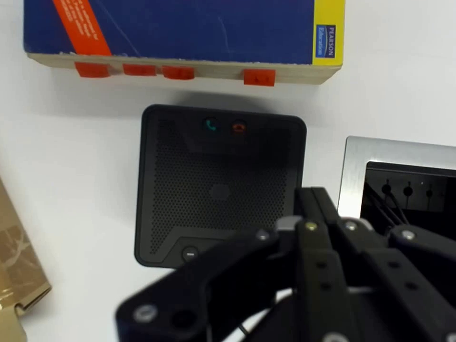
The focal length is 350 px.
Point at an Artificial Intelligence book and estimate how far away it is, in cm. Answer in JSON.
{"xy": [205, 28], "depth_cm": 26.8}
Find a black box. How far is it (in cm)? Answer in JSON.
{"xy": [219, 185], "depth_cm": 25.3}
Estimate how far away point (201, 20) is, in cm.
26.8
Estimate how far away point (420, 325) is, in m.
0.074
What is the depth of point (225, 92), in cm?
31.8
